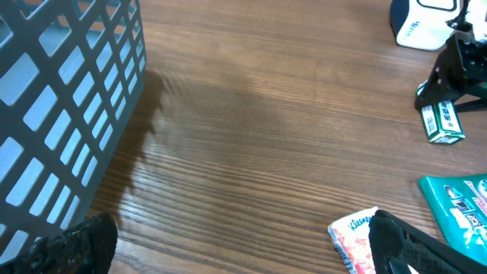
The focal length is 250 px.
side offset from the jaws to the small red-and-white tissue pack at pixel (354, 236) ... right by 105 millimetres
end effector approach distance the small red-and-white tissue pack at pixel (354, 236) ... 98 millimetres
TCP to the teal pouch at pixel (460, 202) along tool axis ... 146 millimetres
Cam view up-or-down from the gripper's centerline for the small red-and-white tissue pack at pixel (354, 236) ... down
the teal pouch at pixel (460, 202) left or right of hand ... right
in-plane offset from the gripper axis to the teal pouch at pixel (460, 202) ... right by 245 millimetres; down by 115 millimetres
